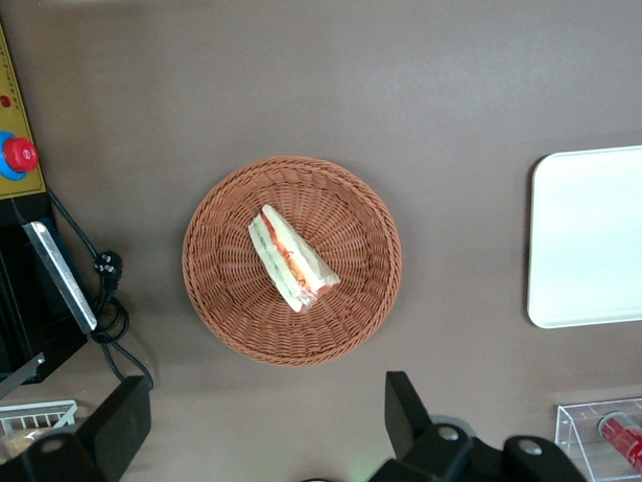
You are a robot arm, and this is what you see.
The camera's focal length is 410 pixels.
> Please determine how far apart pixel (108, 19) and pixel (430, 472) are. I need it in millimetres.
Approx. 621 mm.
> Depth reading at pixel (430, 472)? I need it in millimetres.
Approx. 87 mm.
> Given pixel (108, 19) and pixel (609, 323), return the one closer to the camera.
Pixel (108, 19).
